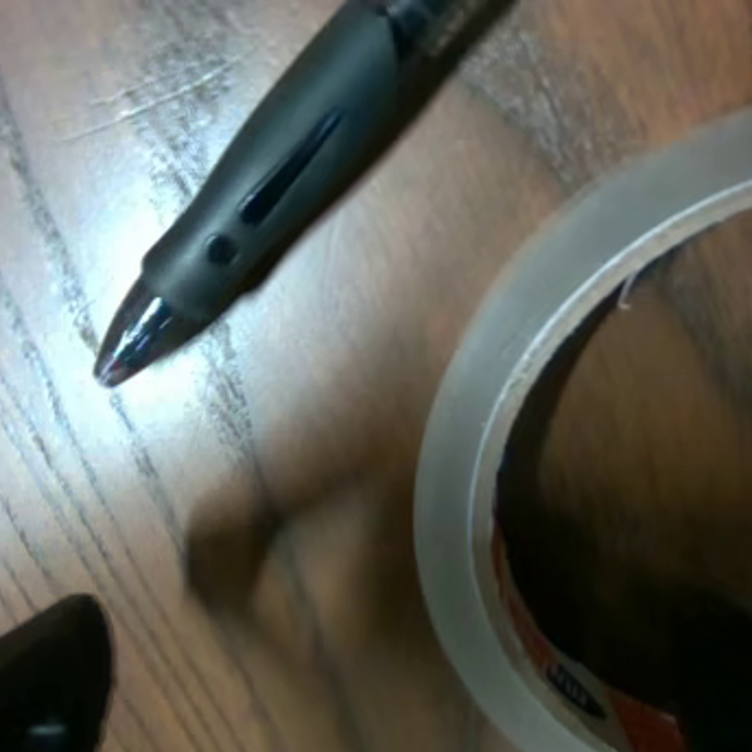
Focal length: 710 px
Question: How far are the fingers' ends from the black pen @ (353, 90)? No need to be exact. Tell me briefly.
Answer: Around 0.07 m, I'd say.

